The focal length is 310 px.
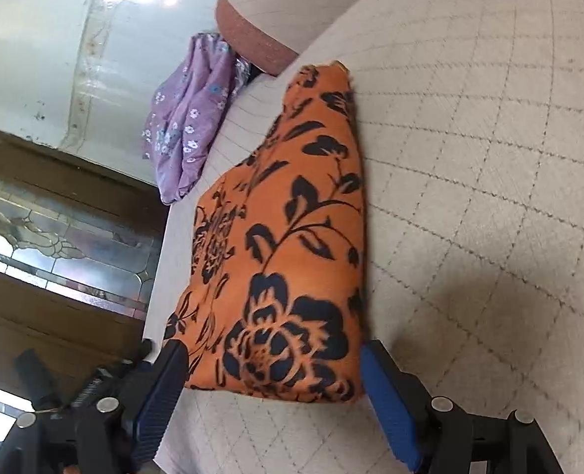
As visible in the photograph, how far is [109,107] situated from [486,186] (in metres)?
1.224

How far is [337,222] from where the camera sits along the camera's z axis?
0.588 feet

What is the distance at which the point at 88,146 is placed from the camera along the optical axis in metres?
1.023

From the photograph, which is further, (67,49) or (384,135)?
(67,49)

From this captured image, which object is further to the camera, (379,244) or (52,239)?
(52,239)

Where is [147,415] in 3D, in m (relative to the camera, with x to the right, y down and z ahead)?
(-0.040, 0.050, 0.068)

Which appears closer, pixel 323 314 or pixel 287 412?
pixel 323 314

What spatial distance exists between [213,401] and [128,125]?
112.5 cm

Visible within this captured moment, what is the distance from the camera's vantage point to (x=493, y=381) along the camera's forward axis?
98 millimetres

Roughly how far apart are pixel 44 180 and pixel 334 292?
1250mm

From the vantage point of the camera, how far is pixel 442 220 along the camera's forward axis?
0.155m

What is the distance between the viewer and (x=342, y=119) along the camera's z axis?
0.751 ft

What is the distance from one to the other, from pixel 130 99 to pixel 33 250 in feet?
2.197

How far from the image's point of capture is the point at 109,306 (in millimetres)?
973

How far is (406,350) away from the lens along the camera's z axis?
0.143 m

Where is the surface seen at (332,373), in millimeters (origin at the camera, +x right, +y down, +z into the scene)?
(20, 62, 129)

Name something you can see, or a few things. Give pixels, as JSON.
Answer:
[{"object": "wooden glass-panelled door", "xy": [17, 229]}, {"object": "garment", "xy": [285, 259]}]

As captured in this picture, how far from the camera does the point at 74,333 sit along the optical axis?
0.838 m
